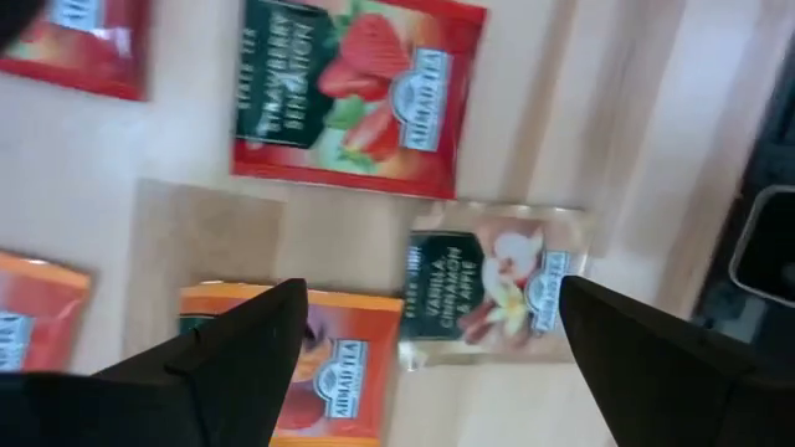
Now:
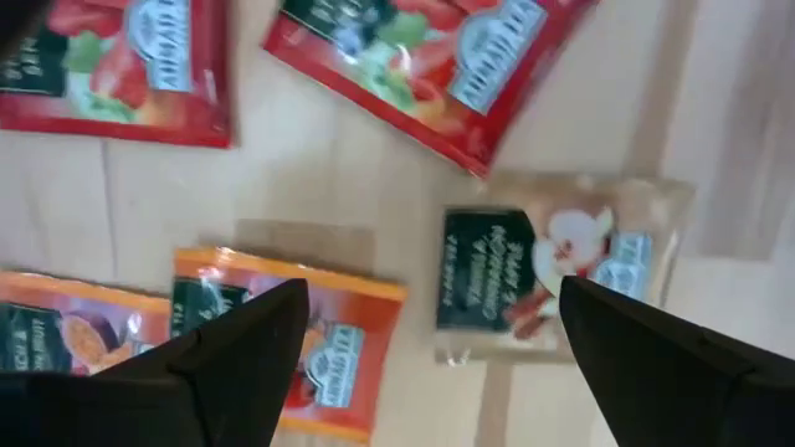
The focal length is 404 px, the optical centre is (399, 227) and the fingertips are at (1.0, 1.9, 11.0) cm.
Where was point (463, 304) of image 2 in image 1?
[423, 316]
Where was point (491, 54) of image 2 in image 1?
[421, 103]
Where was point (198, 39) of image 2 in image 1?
out of view
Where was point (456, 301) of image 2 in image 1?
[418, 313]
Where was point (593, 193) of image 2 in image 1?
[528, 219]
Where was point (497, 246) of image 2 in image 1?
[453, 264]
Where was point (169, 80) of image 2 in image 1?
[72, 17]
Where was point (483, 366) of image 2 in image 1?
[440, 370]
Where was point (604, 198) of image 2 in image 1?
[536, 223]
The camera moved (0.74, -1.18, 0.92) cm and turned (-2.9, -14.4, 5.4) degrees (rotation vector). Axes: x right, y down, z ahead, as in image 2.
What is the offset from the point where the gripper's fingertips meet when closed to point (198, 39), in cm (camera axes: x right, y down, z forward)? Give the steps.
Match in image 1: out of view, so can't triangulate
Depth by eye ≈ 11.3 cm
Right of the camera = (x - centre x) × depth / focal length = (198 - 399) × 11.3 / 404 = -5.6 cm
Down from the camera = (y - centre y) × depth / focal length = (39 - 227) × 11.3 / 404 = -5.3 cm
Offset = (right, down, depth) - fingertips = (-5.6, -5.3, 11.3) - (1.0, 1.9, 11.0) = (-6.6, -7.2, 0.3) cm
Between the fingers? no
